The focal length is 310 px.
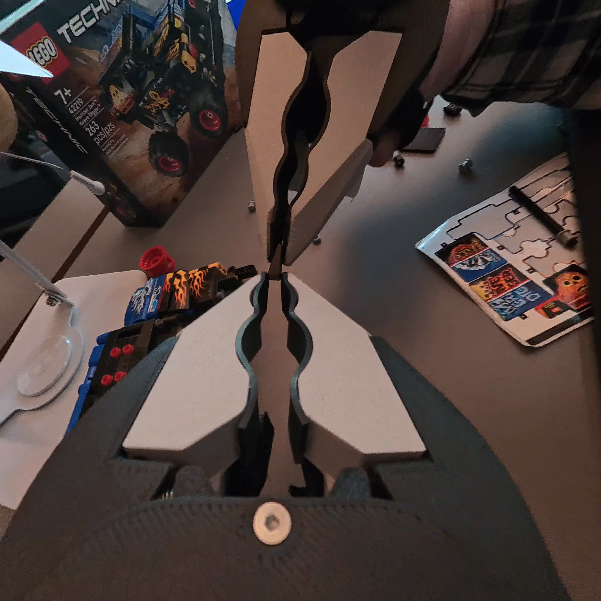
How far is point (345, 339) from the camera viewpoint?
9.5 cm

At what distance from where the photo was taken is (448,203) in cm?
26.1

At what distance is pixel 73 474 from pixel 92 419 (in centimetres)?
1.3

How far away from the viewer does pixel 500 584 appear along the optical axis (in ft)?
0.14

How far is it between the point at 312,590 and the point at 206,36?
48.1 centimetres

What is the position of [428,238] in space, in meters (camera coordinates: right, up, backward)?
(0.095, 0.047, -0.244)

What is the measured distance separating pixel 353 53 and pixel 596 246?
17.9cm

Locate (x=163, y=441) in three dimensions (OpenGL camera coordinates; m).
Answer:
(-0.029, -0.030, -0.062)

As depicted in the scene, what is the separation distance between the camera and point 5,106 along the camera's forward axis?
0.21 metres

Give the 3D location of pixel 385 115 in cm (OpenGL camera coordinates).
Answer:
(3.3, 7.4, -13.0)

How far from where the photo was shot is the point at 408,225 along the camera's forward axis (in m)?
0.26

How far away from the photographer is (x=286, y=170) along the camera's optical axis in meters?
0.15

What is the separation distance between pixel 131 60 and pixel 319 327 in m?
0.35

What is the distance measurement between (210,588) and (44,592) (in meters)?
0.02

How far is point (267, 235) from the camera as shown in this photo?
146mm

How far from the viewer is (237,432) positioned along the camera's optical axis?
0.221 feet

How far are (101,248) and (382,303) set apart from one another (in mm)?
355

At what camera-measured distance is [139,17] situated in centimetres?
28.9
